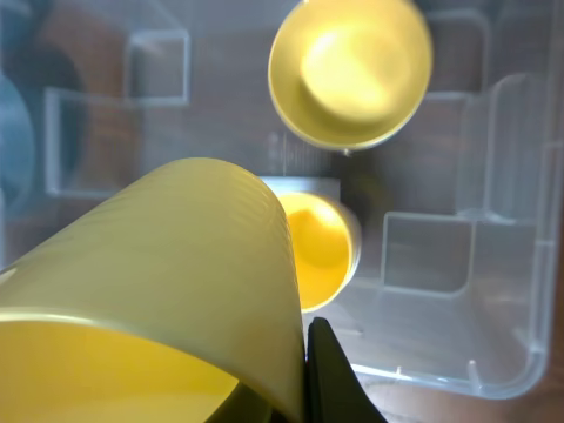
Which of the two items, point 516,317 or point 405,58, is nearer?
point 405,58

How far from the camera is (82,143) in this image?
17.47 inches

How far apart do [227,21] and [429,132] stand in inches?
8.77

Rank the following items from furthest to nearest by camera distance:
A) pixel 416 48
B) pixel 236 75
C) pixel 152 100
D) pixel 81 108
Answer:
pixel 81 108 → pixel 152 100 → pixel 236 75 → pixel 416 48

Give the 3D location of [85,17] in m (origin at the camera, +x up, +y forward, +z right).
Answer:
(0.218, 0.431, -0.220)

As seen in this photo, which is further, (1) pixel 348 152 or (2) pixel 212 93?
(2) pixel 212 93

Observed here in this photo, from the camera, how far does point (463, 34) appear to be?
310mm

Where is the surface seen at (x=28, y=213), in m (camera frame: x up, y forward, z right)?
(-0.002, 0.358, -0.234)

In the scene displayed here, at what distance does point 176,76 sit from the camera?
39.8 cm

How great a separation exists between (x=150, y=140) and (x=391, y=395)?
35.3 cm

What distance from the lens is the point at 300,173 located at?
364 mm

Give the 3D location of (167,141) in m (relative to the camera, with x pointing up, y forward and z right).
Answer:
(0.074, 0.407, -0.121)

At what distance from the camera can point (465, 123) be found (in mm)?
315

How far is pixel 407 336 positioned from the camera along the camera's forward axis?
34.3 centimetres

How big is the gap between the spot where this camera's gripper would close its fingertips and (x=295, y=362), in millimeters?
20

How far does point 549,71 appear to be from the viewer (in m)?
0.293

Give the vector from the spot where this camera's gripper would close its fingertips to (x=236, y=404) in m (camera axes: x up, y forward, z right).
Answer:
(0.004, -0.034, -0.011)

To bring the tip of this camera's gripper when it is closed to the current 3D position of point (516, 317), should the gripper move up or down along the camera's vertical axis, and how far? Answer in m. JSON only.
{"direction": "down", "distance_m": 0.056}

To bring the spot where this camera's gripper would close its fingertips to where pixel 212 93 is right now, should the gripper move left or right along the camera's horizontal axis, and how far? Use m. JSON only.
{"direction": "left", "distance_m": 0.074}

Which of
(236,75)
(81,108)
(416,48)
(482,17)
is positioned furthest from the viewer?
(81,108)

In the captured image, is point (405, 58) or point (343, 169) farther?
point (343, 169)

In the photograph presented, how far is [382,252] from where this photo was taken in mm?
345

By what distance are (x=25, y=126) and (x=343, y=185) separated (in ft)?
0.994

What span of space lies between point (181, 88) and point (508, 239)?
34.1cm

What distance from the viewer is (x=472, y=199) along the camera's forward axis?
1.041 ft

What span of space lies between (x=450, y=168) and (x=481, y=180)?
2.6 cm

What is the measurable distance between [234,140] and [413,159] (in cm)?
17.2
